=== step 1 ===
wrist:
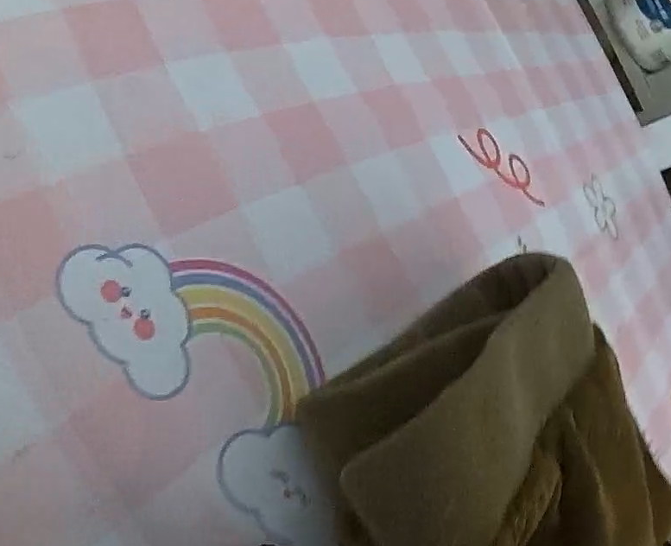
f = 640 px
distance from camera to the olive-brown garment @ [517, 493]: 13 cm
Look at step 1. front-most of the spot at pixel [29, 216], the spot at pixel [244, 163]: the spot at pixel [29, 216]
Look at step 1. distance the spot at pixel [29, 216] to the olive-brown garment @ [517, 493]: 13 cm
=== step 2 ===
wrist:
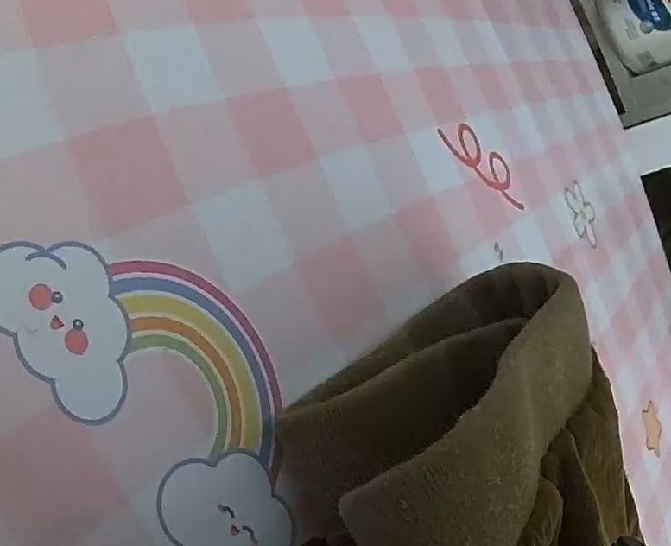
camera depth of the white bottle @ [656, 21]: 47 cm
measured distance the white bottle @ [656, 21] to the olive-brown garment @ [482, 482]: 50 cm
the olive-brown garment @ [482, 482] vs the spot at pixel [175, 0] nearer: the olive-brown garment @ [482, 482]
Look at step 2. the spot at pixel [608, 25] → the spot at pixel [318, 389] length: 47 cm
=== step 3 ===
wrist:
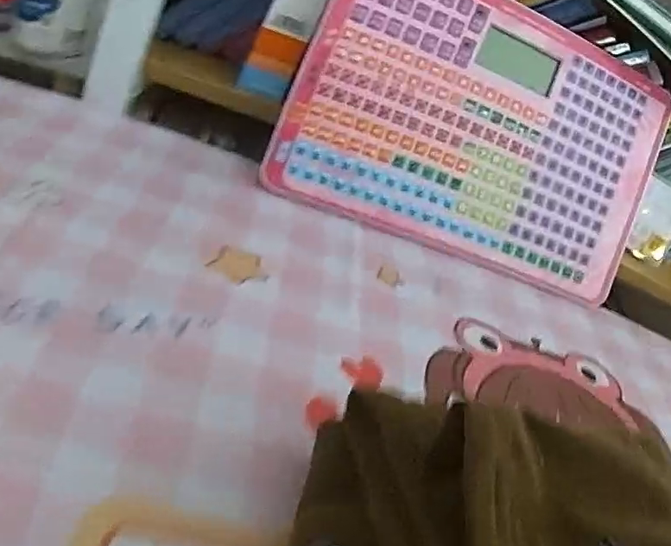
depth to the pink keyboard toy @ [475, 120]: 50 cm
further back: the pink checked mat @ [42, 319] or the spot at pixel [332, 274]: the spot at pixel [332, 274]
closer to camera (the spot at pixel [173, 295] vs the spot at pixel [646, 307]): the spot at pixel [173, 295]
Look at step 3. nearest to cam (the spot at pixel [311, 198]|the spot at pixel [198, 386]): the spot at pixel [198, 386]
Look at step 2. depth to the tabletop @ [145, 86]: 16 cm
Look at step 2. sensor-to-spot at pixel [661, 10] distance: 47 cm
